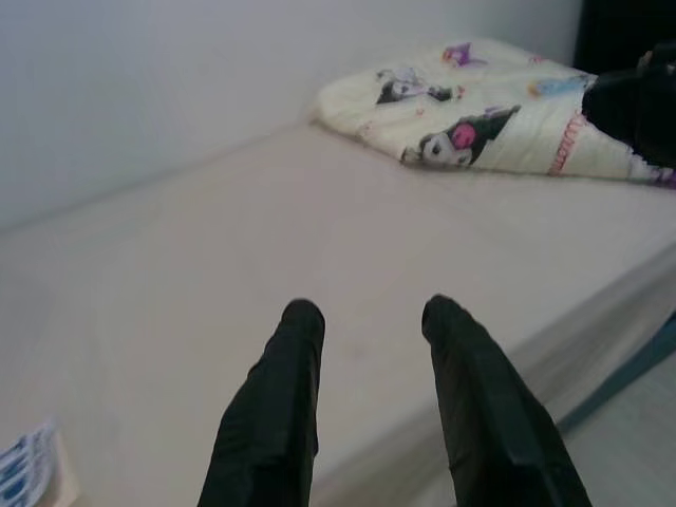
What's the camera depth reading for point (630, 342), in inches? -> 25.9 in.
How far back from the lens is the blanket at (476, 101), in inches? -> 37.9 in.
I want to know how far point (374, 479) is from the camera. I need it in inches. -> 19.0 in.
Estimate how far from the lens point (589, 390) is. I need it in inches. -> 26.2 in.
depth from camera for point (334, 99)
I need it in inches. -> 41.7 in.
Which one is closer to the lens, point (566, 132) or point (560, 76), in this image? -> Point (566, 132).
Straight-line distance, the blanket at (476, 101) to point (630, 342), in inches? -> 22.9 in.
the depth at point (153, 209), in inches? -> 35.6 in.
